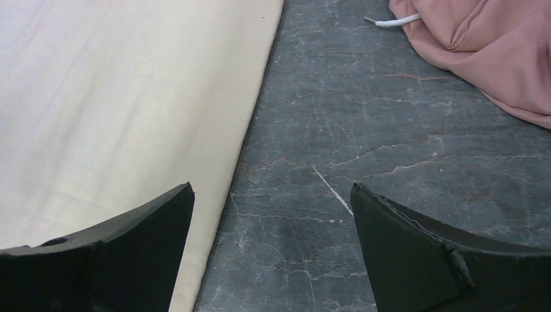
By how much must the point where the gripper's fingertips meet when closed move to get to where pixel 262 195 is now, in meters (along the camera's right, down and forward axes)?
(-0.008, 0.017, 0.096)

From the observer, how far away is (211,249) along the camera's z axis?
0.761ft

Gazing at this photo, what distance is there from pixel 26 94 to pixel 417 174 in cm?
44.6

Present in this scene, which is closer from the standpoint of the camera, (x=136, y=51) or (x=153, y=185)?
(x=153, y=185)

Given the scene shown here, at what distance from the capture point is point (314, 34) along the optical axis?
1.008 ft

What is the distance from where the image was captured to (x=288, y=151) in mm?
258

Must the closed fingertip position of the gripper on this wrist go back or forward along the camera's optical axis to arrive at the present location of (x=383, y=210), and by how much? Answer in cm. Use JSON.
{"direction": "back", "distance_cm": 4.4}

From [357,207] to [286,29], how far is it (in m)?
0.247

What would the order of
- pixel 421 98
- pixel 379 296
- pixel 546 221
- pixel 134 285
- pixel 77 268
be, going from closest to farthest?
pixel 77 268
pixel 134 285
pixel 379 296
pixel 546 221
pixel 421 98

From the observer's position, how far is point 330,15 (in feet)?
1.030

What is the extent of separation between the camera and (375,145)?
246mm

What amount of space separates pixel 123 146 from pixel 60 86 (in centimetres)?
13.9

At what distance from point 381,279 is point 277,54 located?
25.5cm

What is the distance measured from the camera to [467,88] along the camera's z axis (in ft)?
0.828

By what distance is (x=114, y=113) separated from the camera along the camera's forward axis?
12.07 inches

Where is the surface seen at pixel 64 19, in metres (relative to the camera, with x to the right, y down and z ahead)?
(-0.294, -0.192, 0.389)

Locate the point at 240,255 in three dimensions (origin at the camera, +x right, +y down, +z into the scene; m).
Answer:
(-0.027, 0.081, 0.229)

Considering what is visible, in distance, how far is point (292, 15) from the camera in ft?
1.061

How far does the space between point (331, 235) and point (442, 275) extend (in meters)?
0.158

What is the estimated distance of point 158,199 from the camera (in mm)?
118

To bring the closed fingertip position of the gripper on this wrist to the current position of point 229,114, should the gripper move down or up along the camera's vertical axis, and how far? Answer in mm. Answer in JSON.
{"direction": "up", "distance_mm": 59}

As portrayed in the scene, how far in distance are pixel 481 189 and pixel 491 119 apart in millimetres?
65

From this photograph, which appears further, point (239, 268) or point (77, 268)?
point (239, 268)

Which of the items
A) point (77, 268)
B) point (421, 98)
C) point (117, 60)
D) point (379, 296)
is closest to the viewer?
point (77, 268)

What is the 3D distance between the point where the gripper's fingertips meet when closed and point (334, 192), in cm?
10.2

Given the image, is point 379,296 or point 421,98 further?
point 421,98

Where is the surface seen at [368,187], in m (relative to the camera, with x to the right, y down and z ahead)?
(0.079, 0.025, 0.233)
